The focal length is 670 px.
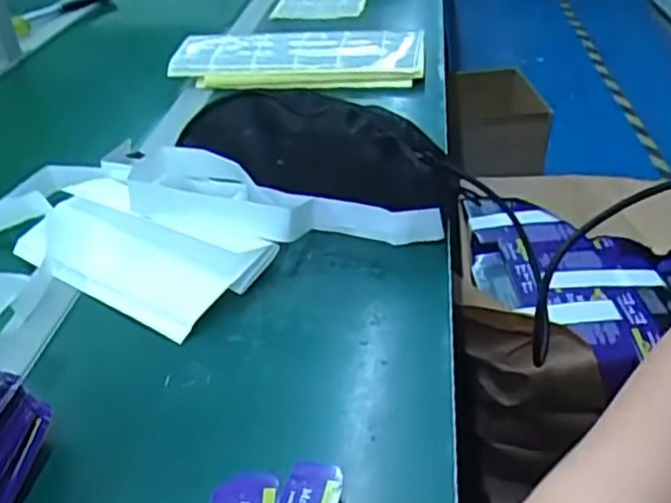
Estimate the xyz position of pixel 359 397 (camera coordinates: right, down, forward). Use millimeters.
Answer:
(16, 96, 440)

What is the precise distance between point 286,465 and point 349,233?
251 millimetres

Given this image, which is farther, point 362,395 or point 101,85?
point 101,85

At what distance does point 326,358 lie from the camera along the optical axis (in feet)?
1.56

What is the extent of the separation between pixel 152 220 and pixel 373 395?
0.25m

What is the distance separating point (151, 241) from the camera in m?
0.57

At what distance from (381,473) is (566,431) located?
0.43 metres

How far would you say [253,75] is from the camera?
888 mm

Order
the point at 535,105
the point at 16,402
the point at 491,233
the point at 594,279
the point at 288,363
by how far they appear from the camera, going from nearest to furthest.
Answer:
the point at 16,402 < the point at 288,363 < the point at 594,279 < the point at 491,233 < the point at 535,105

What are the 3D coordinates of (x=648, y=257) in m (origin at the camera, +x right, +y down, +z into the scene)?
(0.385, 0.008, 0.828)

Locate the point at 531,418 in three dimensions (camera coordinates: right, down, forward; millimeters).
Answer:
(223, 190, 766)

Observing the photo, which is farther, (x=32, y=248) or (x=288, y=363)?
(x=32, y=248)

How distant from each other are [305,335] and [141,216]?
0.19m

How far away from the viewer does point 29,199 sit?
601 millimetres

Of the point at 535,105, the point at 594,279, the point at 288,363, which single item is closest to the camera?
the point at 288,363

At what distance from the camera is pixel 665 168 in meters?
2.44

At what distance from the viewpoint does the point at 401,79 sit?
0.86 metres

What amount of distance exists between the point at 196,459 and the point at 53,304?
0.688 ft

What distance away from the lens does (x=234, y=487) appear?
15.07 inches

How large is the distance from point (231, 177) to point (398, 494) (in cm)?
33.6

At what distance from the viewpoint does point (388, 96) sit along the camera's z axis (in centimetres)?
86.2

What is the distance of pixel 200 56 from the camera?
3.093 feet

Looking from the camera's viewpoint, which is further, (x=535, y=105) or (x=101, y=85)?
(x=535, y=105)
